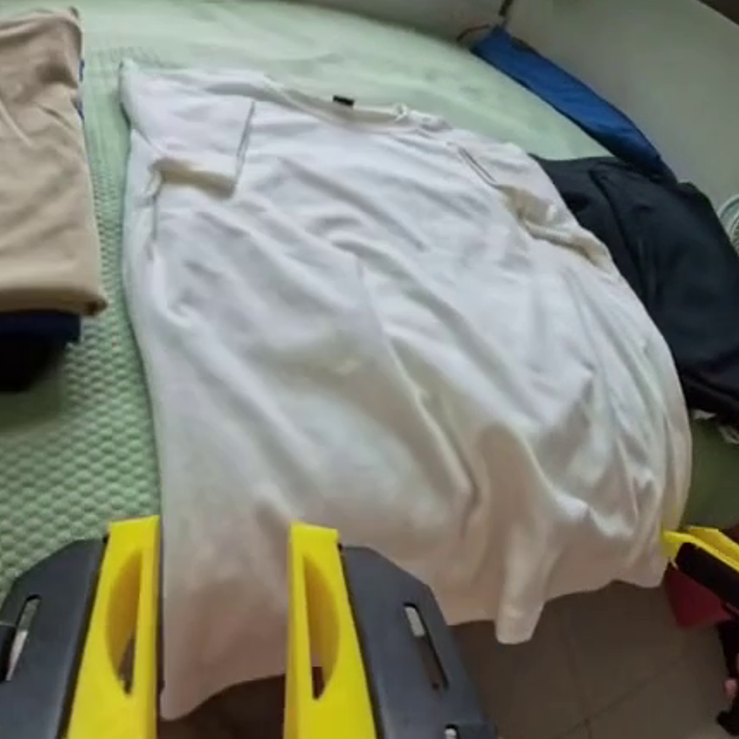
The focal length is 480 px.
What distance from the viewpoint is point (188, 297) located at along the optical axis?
0.990 feet

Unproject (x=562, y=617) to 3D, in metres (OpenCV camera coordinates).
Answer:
(0.460, 0.501, 0.972)

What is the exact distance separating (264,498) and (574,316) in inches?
14.45

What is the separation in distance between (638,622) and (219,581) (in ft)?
4.168

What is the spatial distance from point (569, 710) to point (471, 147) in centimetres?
104.7

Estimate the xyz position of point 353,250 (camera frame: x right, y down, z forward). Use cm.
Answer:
(-1.0, -9.6, 40.8)

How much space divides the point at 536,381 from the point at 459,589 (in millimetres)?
170

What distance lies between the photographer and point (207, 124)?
470 mm

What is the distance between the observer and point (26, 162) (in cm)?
27.0

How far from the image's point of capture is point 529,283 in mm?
493

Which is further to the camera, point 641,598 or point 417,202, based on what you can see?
point 641,598

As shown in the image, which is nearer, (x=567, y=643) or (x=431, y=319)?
(x=431, y=319)

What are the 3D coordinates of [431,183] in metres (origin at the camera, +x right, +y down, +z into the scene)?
(0.074, -0.206, 0.550)

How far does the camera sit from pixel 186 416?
0.254 meters

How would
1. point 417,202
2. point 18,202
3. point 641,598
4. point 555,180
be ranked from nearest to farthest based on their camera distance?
1. point 18,202
2. point 417,202
3. point 555,180
4. point 641,598

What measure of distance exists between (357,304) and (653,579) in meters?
0.428

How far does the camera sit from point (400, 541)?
0.912 feet

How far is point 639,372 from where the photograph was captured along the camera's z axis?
0.471 meters

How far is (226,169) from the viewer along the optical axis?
41.2 cm

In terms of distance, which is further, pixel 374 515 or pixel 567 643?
pixel 567 643

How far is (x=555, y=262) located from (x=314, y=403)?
1.247 ft

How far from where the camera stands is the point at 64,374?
249 mm

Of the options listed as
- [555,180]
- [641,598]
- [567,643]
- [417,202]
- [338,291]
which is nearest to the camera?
[338,291]
